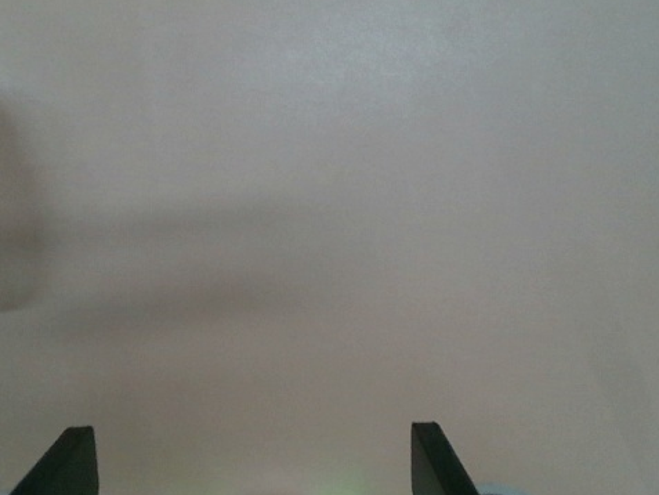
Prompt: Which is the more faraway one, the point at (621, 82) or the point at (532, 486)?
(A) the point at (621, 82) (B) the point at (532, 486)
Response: B

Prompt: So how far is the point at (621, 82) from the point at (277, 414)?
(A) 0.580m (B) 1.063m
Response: A

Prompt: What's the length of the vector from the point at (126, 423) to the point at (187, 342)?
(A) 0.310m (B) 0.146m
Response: B

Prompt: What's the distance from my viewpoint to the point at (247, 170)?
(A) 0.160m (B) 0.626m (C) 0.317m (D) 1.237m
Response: B

